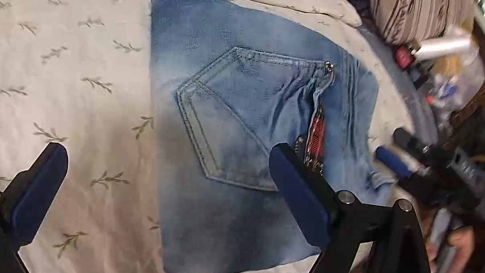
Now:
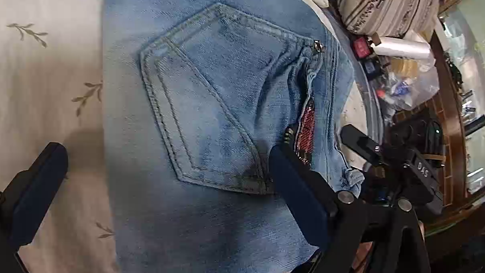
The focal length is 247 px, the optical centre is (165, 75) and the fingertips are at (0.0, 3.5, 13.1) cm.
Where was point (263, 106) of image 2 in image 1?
[276, 122]
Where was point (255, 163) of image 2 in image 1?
[267, 166]
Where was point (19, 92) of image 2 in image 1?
[93, 125]
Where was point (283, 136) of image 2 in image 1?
[293, 144]
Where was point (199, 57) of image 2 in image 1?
[222, 90]
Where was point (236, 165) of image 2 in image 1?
[253, 167]
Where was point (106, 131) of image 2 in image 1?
[156, 147]
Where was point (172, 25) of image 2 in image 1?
[200, 70]
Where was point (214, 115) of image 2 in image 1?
[234, 131]
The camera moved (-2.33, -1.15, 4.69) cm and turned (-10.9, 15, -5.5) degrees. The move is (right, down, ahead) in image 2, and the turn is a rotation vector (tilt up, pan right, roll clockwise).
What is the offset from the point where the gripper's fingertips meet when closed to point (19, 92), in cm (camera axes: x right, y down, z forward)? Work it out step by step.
In image 1: (93, 125)
Lens distortion: significant, but it mostly cancels in the depth
With the camera's turn undone = (93, 125) rotated by (10.9, -15, 5.5) degrees = (14, 69)
Disparity in y = 69 - 92 = -23 px
Pixels from centre = 69 - 75 = -6 px
Depth = (focal length × move down - pixels from centre × move ahead) / disparity = (247 × (-1.15) - (-6) × 4.69) / (-23) = (-284.05 - (-28.14)) / (-23) = -255.91 / (-23) = 11.1 cm
Right of the camera ≈ -7.6 cm
Down from the camera ≈ 0.9 cm
Offset = (right, down, depth) - fingertips = (-7.6, 0.9, 11.1) - (0.0, 3.5, 13.1) = (-7.6, -2.6, -2.0) cm
Would the fingertips close on that exact spot? no
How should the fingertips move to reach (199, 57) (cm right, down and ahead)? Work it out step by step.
In image 1: (222, 90)
Lens distortion: small
With the camera's turn undone = (222, 90) rotated by (10.9, -15, 5.5) degrees = (157, 45)
Disparity in x = 157 - 199 = -42 px
Pixels from centre = 157 - 165 = -8 px
Depth = (focal length × move right - pixels from centre × move ahead) / disparity = (247 × (-2.33) - (-8) × 4.69) / (-42) = (-575.51 - (-37.52)) / (-42) = -537.99 / (-42) = 12.8 cm
Right of the camera = (x - centre x) × depth / focal length = (199 - 165) × 12.8 / 247 = 1.8 cm
Down from the camera = (y - centre y) × depth / focal length = (57 - 75) × 12.8 / 247 = -0.9 cm
Offset = (right, down, depth) - fingertips = (1.8, -0.9, 12.8) - (0.0, 3.5, 13.1) = (1.8, -4.4, -0.3) cm
Would the fingertips close on that exact spot? no
